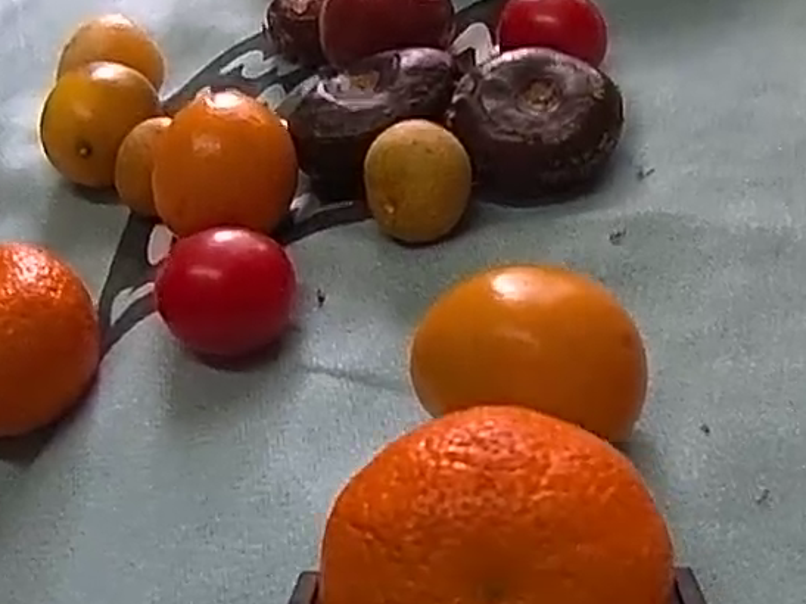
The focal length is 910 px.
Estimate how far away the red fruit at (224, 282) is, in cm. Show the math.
True span ≈ 2.8 cm
Edge pixels: (224, 229), (224, 357)
Apparent span = 357 − 229 = 128 px
Depth = focal length × true span ÷ apparent span = 910 × 2.8 ÷ 128 = 19.9 cm
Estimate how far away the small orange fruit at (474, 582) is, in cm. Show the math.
True span ≈ 4.1 cm
Edge pixels: (320, 582), (671, 582)
Apparent span = 671 − 320 = 351 px
Depth = focal length × true span ÷ apparent span = 910 × 4.1 ÷ 351 = 10.6 cm
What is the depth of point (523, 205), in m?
0.216
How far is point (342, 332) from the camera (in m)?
0.198
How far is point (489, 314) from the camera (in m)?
0.152
